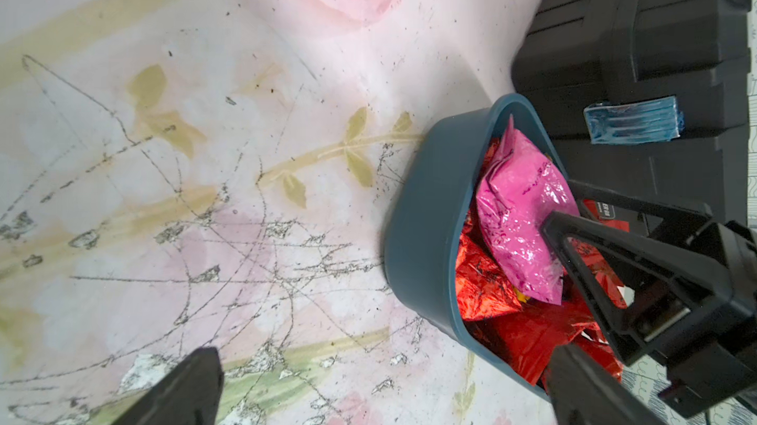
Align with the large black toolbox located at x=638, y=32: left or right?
right

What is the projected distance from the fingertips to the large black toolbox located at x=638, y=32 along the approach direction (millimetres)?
250

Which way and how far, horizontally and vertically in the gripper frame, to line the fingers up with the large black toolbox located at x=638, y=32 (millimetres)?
right: 213, up: 49

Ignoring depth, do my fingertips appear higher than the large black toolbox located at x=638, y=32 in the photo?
no

